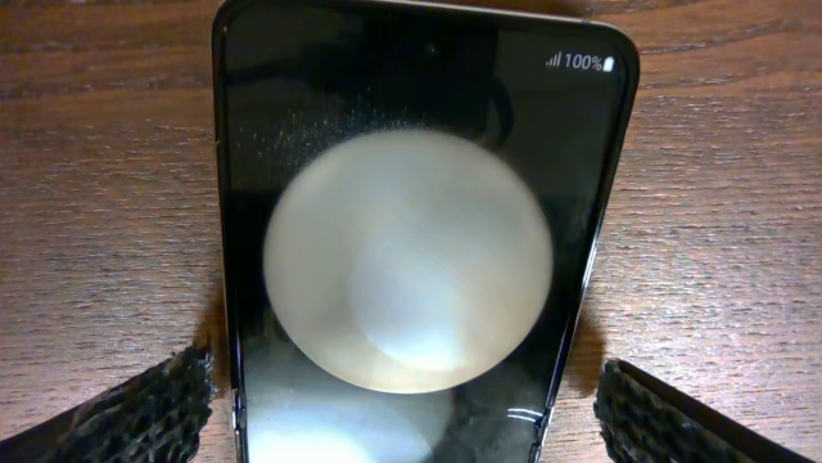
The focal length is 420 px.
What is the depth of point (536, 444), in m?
0.103
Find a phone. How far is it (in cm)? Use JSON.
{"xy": [338, 70], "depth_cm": 7.5}
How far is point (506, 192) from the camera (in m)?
0.082
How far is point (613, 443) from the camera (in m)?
0.094
